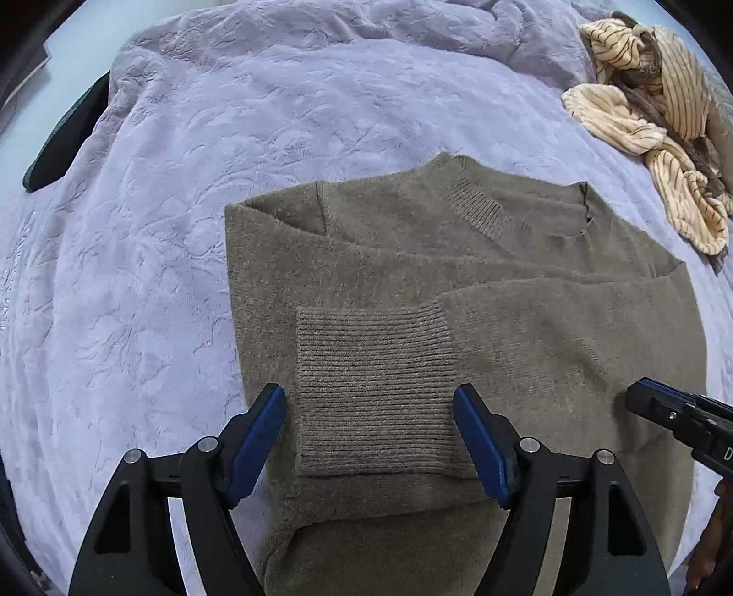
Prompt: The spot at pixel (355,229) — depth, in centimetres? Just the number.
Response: 14.8

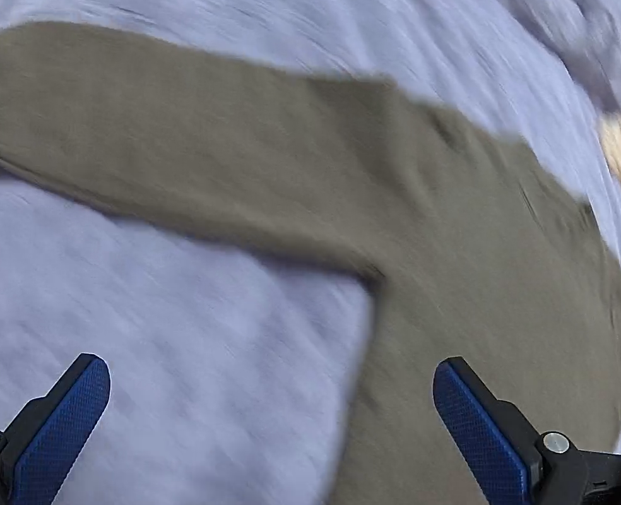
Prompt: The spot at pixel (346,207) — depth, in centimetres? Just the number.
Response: 23.8

